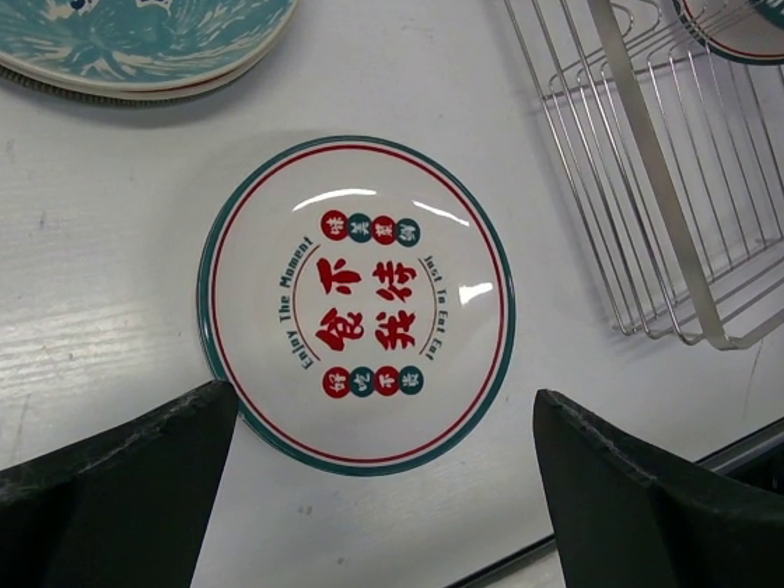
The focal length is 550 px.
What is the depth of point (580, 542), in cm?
10.9
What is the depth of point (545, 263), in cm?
42.7
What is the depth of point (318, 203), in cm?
33.0
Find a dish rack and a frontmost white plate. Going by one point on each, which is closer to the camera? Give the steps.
Dish rack: pixel (700, 178), depth ≈ 52.1 cm
Frontmost white plate: pixel (357, 307), depth ≈ 34.0 cm
Comparison: 34.0 < 52.1
Closer: frontmost white plate
